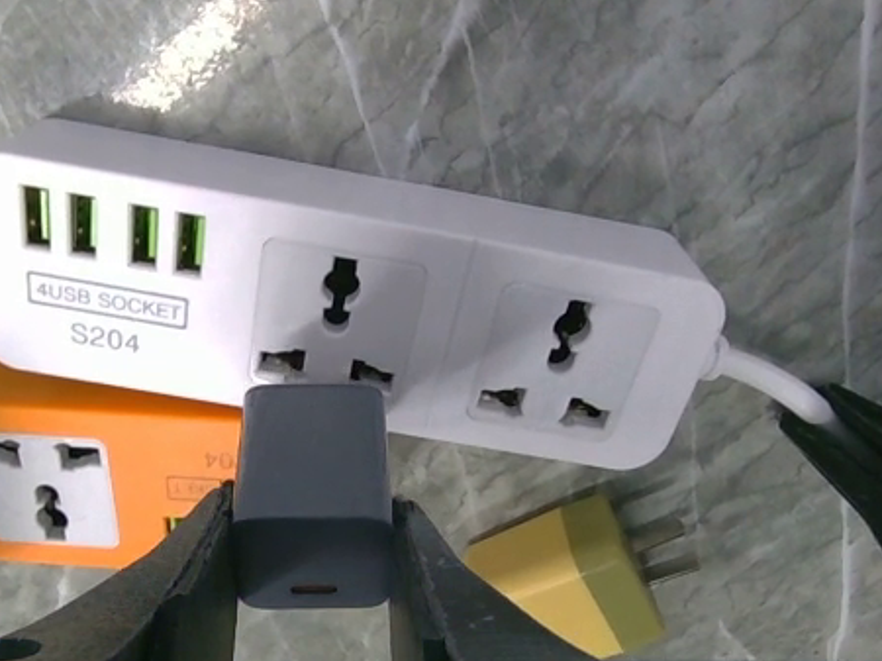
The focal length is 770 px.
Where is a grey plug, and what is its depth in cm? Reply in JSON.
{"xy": [312, 491], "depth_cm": 13.6}
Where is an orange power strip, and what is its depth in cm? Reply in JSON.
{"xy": [100, 475], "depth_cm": 18.6}
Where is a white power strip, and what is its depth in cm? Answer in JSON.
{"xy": [336, 279], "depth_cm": 16.2}
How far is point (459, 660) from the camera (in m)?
0.074
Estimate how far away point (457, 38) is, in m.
0.161
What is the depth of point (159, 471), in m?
0.185
